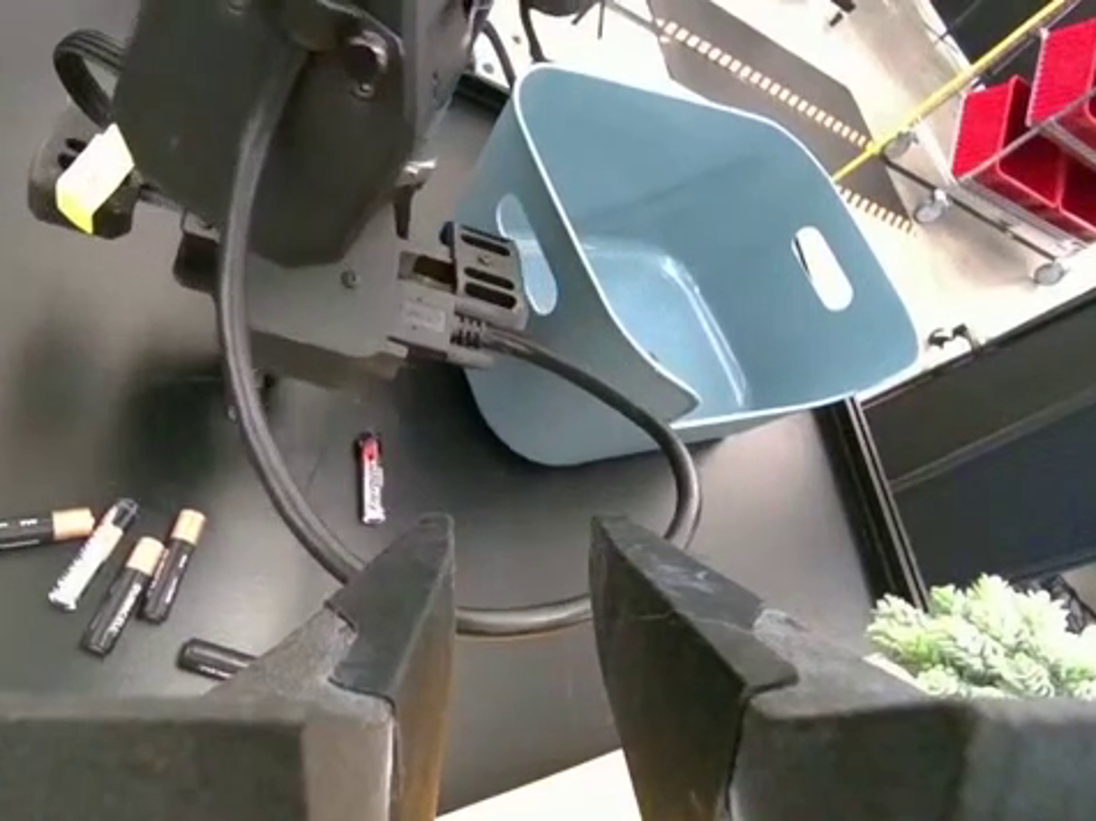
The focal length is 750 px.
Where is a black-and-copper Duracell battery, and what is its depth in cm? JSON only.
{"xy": [188, 529], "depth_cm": 28.8}
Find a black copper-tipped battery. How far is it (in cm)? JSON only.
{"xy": [208, 658], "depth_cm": 27.4}
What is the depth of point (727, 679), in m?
0.062
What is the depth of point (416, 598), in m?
0.077
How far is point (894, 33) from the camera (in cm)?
460.4
